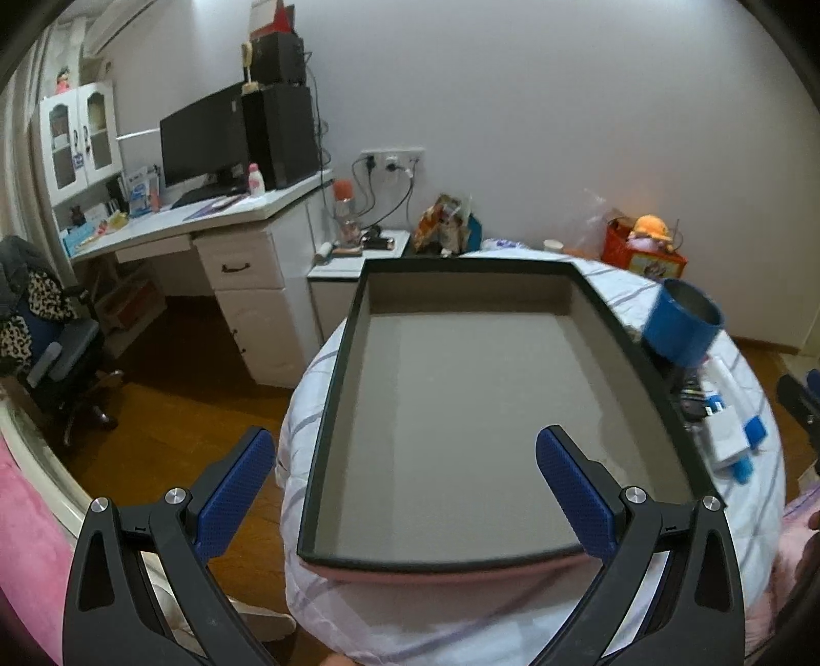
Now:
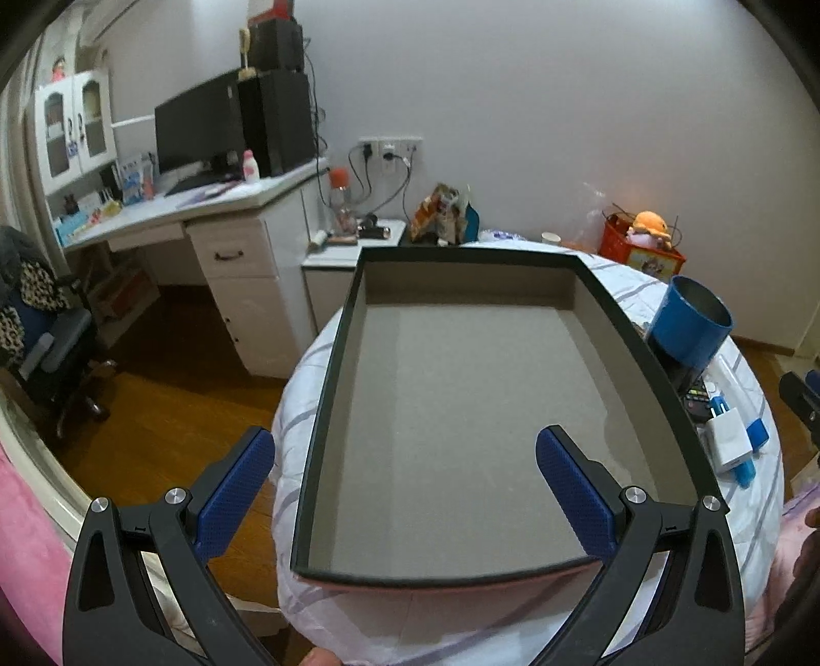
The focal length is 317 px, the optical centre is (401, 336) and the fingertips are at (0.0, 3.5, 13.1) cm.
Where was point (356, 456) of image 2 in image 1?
[359, 456]
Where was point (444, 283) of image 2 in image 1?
[445, 292]
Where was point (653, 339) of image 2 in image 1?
[645, 341]
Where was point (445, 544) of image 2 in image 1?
[445, 535]
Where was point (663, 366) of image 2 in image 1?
[656, 367]
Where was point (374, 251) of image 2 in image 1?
[378, 262]
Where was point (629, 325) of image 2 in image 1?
[621, 329]
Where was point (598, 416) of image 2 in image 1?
[594, 417]
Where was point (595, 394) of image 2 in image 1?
[591, 396]
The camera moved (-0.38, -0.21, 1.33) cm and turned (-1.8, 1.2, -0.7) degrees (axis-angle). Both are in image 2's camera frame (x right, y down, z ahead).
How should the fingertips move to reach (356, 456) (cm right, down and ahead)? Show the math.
In image 1: (359, 456)
Lens distortion: small
With the camera's turn undone = (359, 456) rotated by (1.8, -1.2, 0.7) degrees = (351, 445)
Parallax in y = 445 - 456 = -11 px
Pixels from centre = 445 - 336 = 109 px
Depth = (focal length * move down - pixels from centre * move ahead) / parallax = (317 * (-0.21) - 109 * 1.33) / (-11) = (-66.57 - 144.97) / (-11) = -211.54 / (-11) = 19.2 cm
Right of the camera ≈ -3.0 cm
Down from the camera ≈ 7.8 cm
Offset = (right, down, depth) - fingertips = (-3.0, 7.8, 19.2) - (0.0, 3.5, 13.1) = (-3.0, 4.3, 6.1) cm
Would closing now pinch that exact spot? no
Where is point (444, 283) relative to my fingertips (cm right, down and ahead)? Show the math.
In image 1: (445, 292)
Lens distortion: small
With the camera's turn undone = (445, 292) rotated by (1.8, -1.2, 0.7) degrees = (439, 282)
Parallax in x = 439 - 444 = -5 px, too small to triangulate
Depth by eye ≈ 31.0 cm
Right of the camera = (x - centre x) * depth / focal length = (444 - 401) * 31.0 / 317 = 4.2 cm
Down from the camera = (y - centre y) * depth / focal length = (283 - 336) * 31.0 / 317 = -5.2 cm
Offset = (right, down, depth) - fingertips = (4.2, -5.2, 31.0) - (0.0, 3.5, 13.1) = (4.2, -8.7, 17.9) cm
Would closing now pinch that exact spot? no
